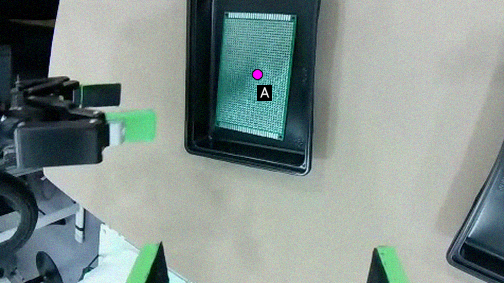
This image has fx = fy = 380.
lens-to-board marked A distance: 0.36 metres.
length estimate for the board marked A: 0.12 metres.
